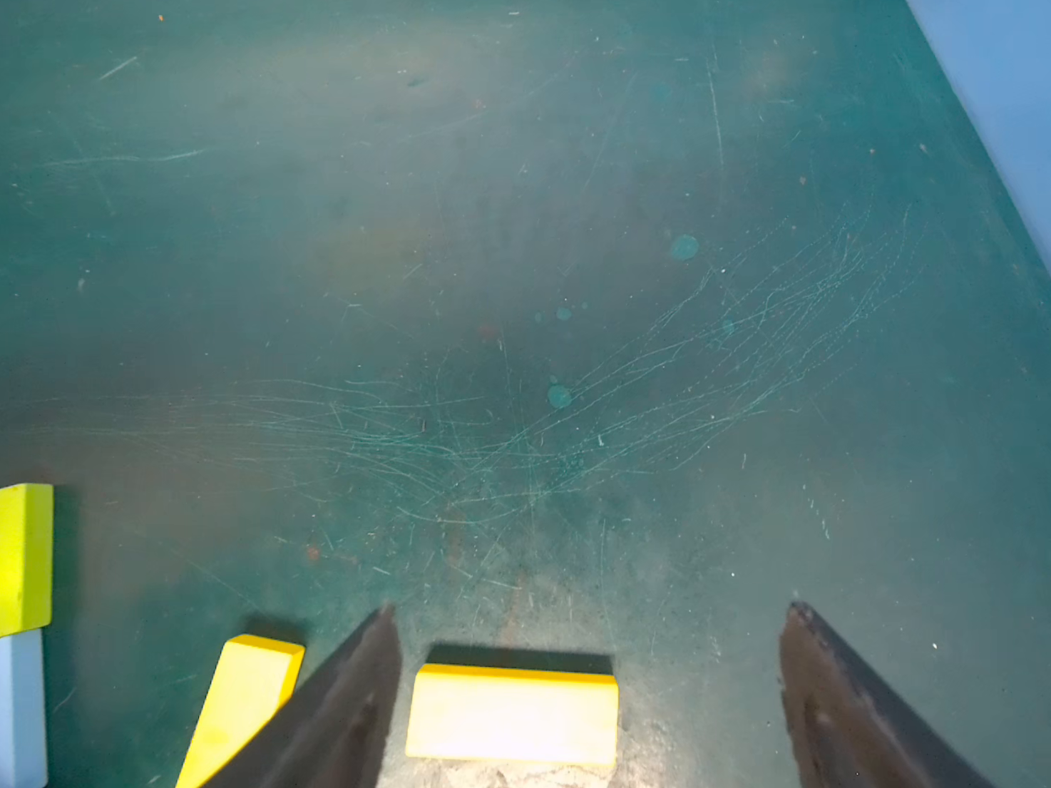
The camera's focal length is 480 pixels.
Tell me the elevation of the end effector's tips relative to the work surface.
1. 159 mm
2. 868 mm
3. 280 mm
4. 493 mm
1
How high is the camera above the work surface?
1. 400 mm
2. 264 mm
2
